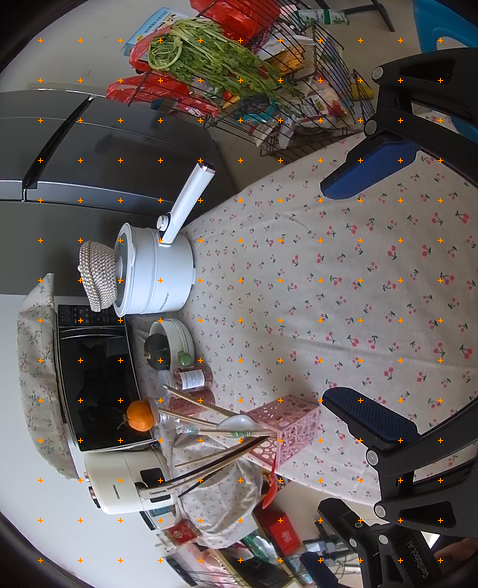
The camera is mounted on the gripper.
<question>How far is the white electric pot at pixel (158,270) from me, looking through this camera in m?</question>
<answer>The distance from the camera to the white electric pot at pixel (158,270) is 0.467 m.</answer>
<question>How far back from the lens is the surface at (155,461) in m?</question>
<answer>The z-distance from the camera to the surface at (155,461) is 0.519 m.</answer>
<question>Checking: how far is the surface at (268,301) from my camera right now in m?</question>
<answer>In camera coordinates, the surface at (268,301) has a depth of 0.388 m.</answer>
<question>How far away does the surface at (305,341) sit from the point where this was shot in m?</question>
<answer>The camera sees the surface at (305,341) at a depth of 0.331 m.</answer>
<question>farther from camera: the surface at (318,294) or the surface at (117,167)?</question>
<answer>Of the pair the surface at (318,294) and the surface at (117,167), the one farther out is the surface at (117,167).</answer>
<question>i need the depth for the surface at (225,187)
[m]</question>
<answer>The surface at (225,187) is at a depth of 0.848 m.</answer>
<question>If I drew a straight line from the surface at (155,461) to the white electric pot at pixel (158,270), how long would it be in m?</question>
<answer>The segment joining the surface at (155,461) and the white electric pot at pixel (158,270) has a length of 0.603 m.</answer>
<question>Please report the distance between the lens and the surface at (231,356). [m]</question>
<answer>The camera is separated from the surface at (231,356) by 0.452 m.</answer>
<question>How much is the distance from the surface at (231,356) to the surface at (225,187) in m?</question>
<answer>Taking depth into account, the surface at (231,356) and the surface at (225,187) are 0.688 m apart.</answer>
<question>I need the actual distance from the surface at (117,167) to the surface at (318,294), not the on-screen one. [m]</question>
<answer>Taking depth into account, the surface at (117,167) and the surface at (318,294) are 0.659 m apart.</answer>
